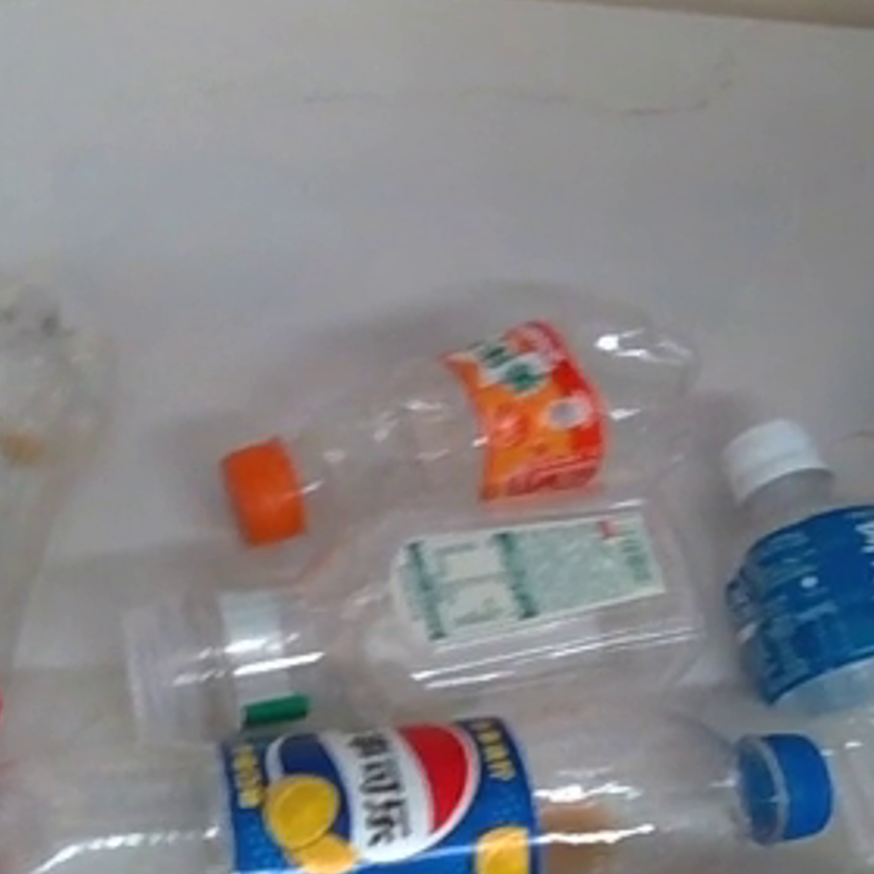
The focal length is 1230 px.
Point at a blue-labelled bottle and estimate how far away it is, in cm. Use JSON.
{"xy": [844, 616], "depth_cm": 35.9}
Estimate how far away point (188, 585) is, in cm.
38.2
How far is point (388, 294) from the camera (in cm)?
45.2
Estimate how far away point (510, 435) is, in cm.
36.8
